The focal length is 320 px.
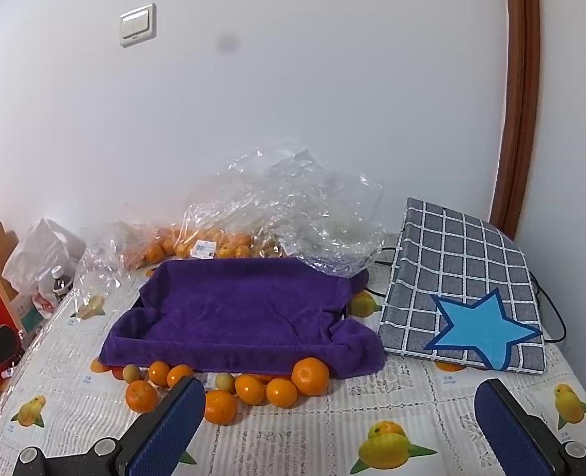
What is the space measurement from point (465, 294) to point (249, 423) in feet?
1.165

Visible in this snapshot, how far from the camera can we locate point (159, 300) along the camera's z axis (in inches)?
19.55

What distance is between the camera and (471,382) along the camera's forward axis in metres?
0.307

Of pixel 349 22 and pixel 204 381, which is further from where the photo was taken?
pixel 349 22

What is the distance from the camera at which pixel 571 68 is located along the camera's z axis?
1.145 feet

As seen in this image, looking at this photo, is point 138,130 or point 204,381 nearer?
point 204,381

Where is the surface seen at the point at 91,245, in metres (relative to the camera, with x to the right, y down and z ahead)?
(-0.425, -0.002, 0.572)

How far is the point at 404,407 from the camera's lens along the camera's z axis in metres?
0.296

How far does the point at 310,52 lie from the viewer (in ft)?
1.824

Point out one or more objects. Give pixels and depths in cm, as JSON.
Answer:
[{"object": "purple towel", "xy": [241, 314], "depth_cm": 45.9}, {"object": "blue star", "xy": [486, 329], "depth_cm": 35.6}]

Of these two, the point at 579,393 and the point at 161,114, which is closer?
the point at 579,393

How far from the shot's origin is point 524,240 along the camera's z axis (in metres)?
0.568

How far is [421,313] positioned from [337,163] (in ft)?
1.194

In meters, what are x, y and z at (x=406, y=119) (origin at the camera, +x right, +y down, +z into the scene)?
(0.222, -0.251, 0.594)

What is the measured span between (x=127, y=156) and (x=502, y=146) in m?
0.850

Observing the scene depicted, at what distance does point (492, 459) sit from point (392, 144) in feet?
1.908

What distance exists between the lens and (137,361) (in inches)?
14.92

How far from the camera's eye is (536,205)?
0.519 m
